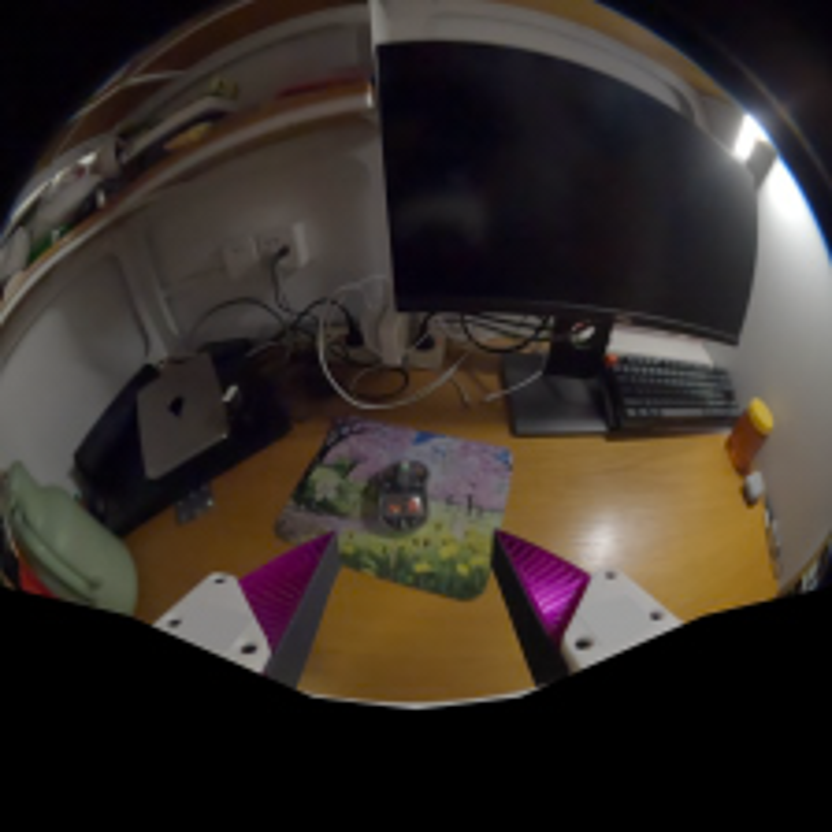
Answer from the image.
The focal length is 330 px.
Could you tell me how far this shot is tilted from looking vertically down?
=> 44 deg
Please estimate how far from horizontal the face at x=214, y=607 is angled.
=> 42 deg
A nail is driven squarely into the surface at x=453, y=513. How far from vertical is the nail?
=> 1 deg
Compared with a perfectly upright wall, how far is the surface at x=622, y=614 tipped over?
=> 47 deg
